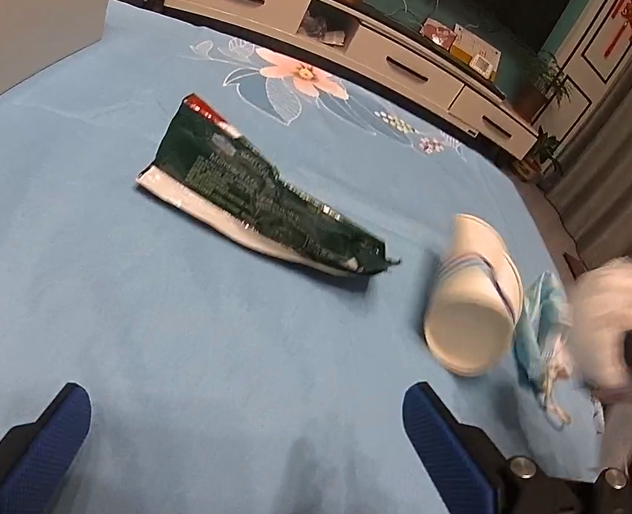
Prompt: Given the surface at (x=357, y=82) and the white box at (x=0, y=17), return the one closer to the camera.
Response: white box at (x=0, y=17)

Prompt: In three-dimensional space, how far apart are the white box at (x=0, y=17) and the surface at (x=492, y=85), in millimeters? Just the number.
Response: 2175

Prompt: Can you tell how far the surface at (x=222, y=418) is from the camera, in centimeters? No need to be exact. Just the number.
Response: 14

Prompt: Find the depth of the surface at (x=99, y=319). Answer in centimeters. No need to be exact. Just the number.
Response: 14

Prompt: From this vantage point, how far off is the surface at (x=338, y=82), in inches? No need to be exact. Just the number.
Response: 17

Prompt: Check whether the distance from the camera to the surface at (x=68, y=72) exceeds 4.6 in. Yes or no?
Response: Yes

